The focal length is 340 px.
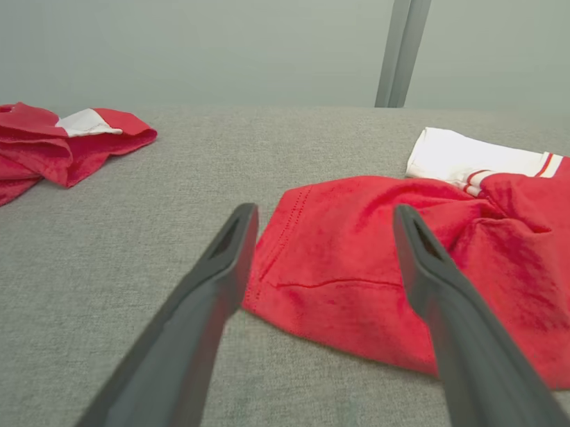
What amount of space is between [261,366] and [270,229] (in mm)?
89

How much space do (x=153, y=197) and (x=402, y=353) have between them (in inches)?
7.91

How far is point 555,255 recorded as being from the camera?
16.5cm

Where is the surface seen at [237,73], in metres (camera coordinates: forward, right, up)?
(0.674, -0.094, 0.282)

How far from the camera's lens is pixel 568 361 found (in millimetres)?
161

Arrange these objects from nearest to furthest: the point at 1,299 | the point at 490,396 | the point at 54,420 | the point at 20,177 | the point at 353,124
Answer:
the point at 490,396 → the point at 54,420 → the point at 1,299 → the point at 20,177 → the point at 353,124

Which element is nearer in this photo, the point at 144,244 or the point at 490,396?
the point at 490,396

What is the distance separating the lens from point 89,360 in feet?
0.569

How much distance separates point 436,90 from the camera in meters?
0.720

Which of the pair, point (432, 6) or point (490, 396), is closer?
point (490, 396)

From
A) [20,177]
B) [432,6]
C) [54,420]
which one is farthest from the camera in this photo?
[432,6]

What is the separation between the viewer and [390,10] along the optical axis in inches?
23.78

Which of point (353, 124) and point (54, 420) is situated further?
point (353, 124)

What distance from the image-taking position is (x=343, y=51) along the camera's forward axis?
65.1 cm

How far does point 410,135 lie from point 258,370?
28.6cm

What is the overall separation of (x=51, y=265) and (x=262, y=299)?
0.133 metres

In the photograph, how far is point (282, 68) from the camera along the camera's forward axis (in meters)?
0.669

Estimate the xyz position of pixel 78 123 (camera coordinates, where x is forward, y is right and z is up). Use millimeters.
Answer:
(297, -177, 78)

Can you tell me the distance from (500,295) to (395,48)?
623 millimetres

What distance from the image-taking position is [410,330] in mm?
163

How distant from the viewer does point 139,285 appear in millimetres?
204

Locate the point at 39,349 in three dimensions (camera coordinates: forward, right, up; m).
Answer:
(0.178, -0.123, -0.068)

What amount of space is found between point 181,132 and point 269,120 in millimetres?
94
